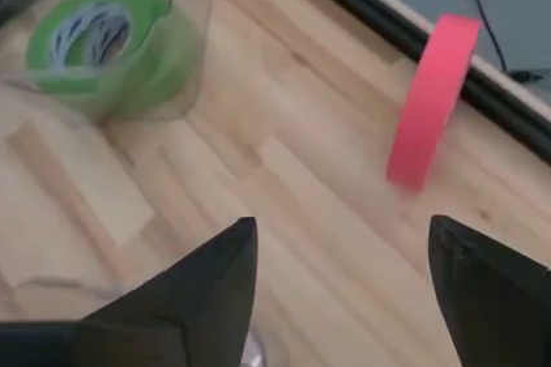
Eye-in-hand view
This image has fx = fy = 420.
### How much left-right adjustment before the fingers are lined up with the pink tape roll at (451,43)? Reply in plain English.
To be in line with the pink tape roll, the fingertips should slide 7.2 cm right.

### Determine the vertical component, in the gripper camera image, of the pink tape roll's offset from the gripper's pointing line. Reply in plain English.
To bring the jaws onto the pink tape roll vertically in the wrist view, the gripper should travel 3.4 cm up.

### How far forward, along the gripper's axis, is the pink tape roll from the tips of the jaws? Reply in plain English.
Measured along the approach axis, the fingertips are short of the pink tape roll by 15.4 cm.

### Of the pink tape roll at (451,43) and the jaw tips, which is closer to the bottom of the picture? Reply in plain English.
The jaw tips are closer to the bottom edge than the pink tape roll at (451,43).

